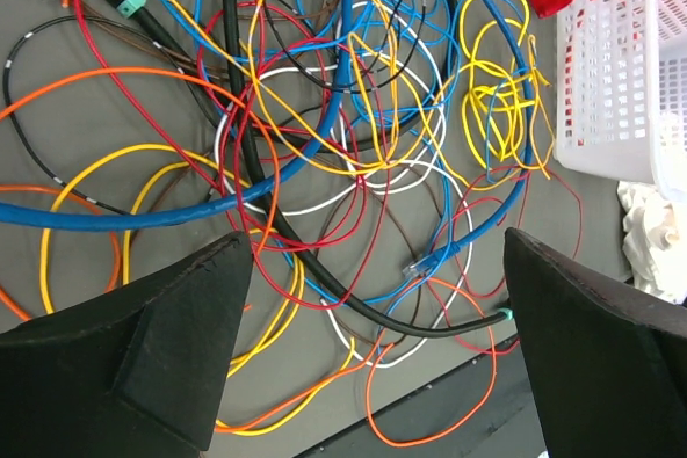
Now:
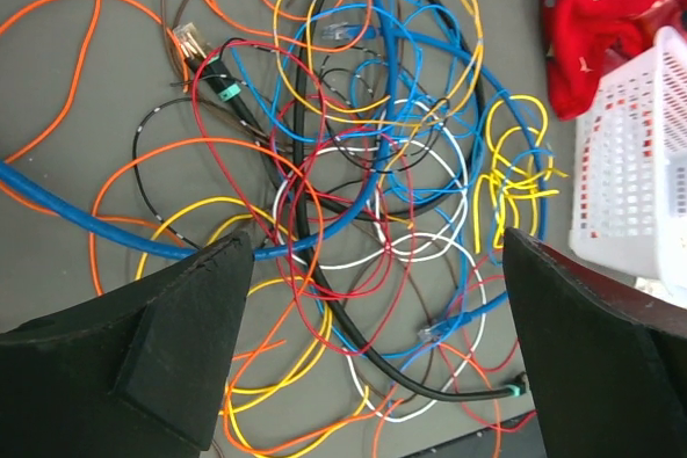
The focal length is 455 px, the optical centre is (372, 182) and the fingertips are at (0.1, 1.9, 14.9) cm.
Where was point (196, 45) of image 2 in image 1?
out of view
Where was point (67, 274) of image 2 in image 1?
out of view
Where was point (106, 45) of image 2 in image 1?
out of view
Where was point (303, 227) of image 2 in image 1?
[255, 170]
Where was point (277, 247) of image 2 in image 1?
[226, 198]
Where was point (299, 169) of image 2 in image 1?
[241, 99]
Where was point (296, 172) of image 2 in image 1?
[237, 103]
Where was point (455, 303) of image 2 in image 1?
[440, 233]
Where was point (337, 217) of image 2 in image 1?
[295, 153]
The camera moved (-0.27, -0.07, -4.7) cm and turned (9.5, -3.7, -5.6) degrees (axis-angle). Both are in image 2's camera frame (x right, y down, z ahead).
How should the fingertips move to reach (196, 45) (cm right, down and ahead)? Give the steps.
Match in image 1: out of view, so can't triangulate
Depth by eye ~ 23.9 cm
Right of the camera = (x - centre x) * depth / focal length = (196 - 372) * 23.9 / 455 = -9.2 cm
Down from the camera = (y - centre y) * depth / focal length = (45 - 182) * 23.9 / 455 = -7.2 cm
Offset = (right, down, depth) - fingertips = (-9.2, -7.2, 23.9) - (0.1, 1.9, 14.9) = (-9.3, -9.1, 9.0) cm
Would closing now pinch that exact spot? no
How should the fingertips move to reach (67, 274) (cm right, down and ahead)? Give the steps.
Match in image 1: out of view, so can't triangulate
Depth by eye ~ 19.9 cm
Right of the camera ~ -13.5 cm
Down from the camera ~ 4.1 cm
Offset = (right, down, depth) - fingertips = (-13.5, 4.1, 19.9) - (0.1, 1.9, 14.9) = (-13.6, 2.2, 5.0) cm
Would closing now pinch that exact spot? no
